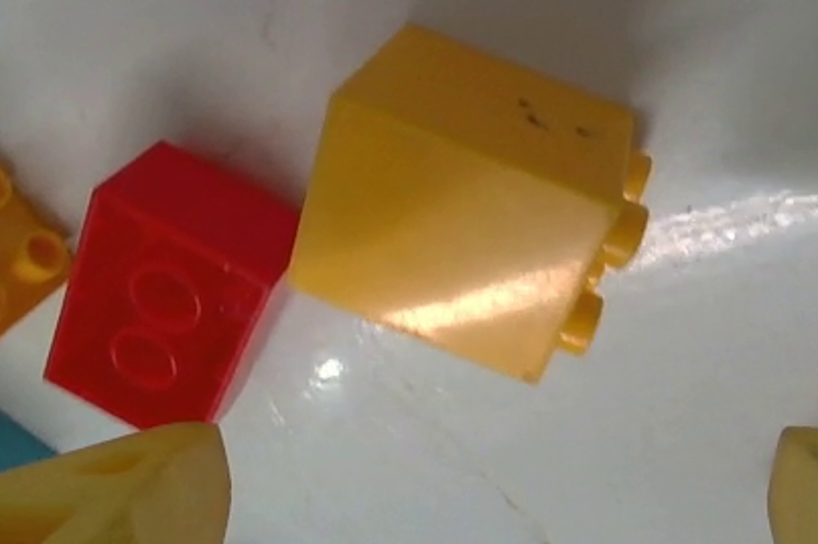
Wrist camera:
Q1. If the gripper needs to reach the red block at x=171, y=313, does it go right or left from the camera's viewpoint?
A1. left

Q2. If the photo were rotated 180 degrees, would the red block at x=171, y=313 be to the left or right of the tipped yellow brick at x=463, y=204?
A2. right

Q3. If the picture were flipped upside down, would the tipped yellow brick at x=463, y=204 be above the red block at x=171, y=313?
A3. no

